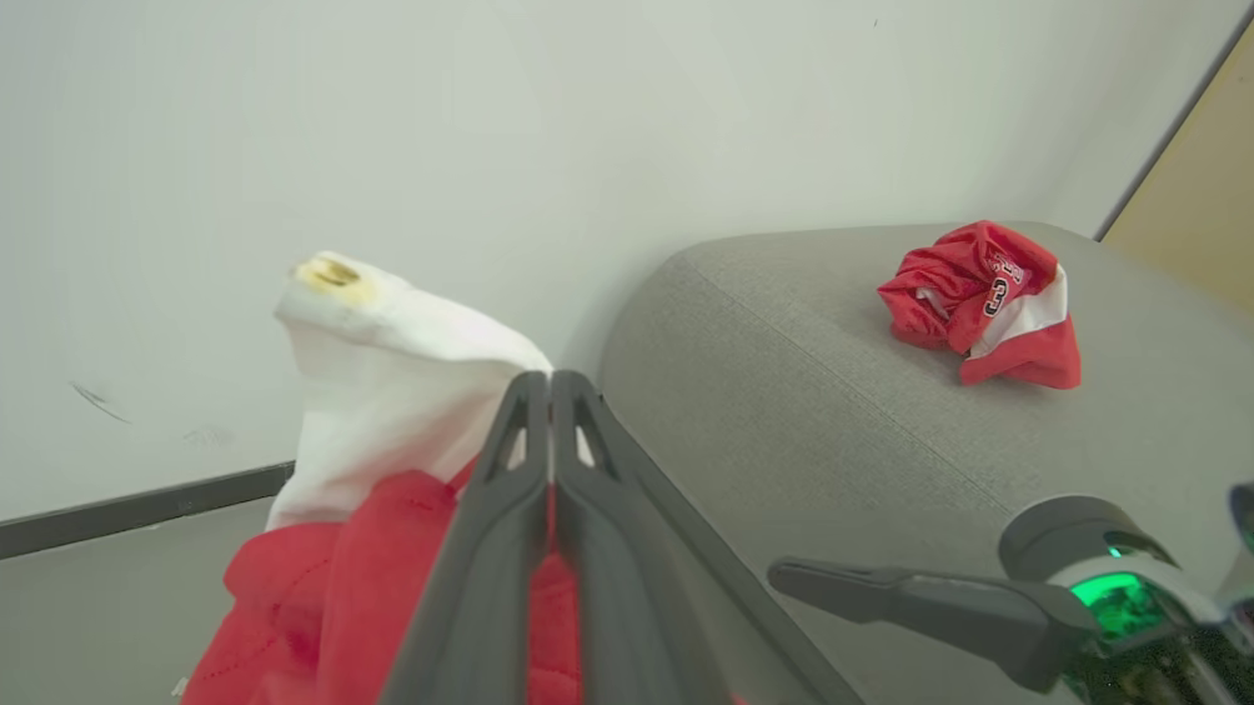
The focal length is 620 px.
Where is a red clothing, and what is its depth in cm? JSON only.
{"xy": [976, 293], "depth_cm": 49.9}
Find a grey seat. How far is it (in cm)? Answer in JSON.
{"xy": [847, 459], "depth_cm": 50.5}
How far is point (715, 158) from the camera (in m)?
0.713
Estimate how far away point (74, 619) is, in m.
0.517
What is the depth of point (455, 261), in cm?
62.4
